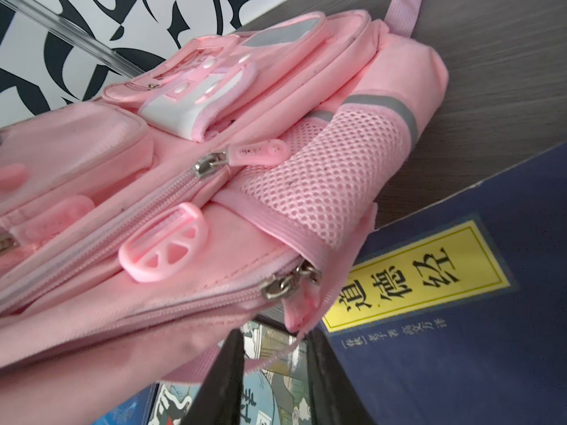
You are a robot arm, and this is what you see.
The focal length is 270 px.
Q1. If the image were flipped vertically, which would be further left, the dark navy book at (502,314) or the yellow label at (385,278)?
A1. the yellow label

Q2. Suppose wrapping paper unrolled sideways across the frame reached the dark navy book at (502,314) first and the yellow label at (385,278) second. Which edge, left or right, did it start at?
A2. right

